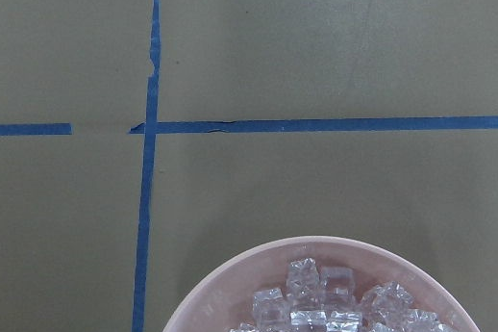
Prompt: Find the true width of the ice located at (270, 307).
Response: 1.0in.

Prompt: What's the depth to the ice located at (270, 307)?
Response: 12.4in.

